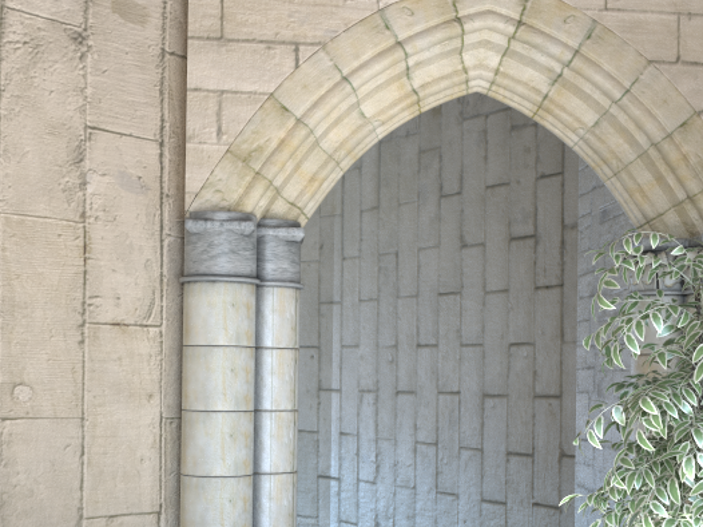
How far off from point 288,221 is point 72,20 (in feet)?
3.34

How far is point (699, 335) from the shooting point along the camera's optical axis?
307cm

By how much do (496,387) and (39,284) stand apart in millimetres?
4081

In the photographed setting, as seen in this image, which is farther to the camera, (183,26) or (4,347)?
(183,26)

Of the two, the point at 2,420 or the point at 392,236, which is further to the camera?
the point at 392,236

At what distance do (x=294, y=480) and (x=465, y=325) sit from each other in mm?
3578

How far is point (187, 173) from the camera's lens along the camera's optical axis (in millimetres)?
4320

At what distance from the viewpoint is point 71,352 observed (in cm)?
409

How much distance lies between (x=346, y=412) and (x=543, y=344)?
89.6 inches

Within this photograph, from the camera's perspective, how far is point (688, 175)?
175 inches

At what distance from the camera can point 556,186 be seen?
283 inches

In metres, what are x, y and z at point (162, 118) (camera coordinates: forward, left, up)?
(4.44, 0.69, 0.53)

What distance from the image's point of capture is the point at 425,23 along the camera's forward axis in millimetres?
4441

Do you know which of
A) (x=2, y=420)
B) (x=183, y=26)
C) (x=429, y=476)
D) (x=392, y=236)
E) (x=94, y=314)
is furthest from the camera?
(x=392, y=236)

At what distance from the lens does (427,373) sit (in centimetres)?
816

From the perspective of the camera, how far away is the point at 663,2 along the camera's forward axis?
14.8 feet

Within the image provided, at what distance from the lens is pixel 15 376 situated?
3933mm

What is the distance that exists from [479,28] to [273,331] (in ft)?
4.45

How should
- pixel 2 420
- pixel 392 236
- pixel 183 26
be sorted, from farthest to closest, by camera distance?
pixel 392 236 → pixel 183 26 → pixel 2 420

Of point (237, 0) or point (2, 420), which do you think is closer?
point (2, 420)

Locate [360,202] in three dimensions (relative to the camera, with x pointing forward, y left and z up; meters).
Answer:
(9.03, -0.07, 0.45)

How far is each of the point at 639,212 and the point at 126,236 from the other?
1.96 m

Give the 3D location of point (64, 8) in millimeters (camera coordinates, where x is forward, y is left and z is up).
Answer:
(4169, 973, 861)
